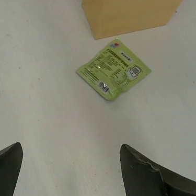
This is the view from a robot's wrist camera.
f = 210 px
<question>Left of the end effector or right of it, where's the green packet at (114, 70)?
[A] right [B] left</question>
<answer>A</answer>
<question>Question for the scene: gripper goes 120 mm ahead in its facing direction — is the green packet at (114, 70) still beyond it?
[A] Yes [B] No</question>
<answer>A</answer>
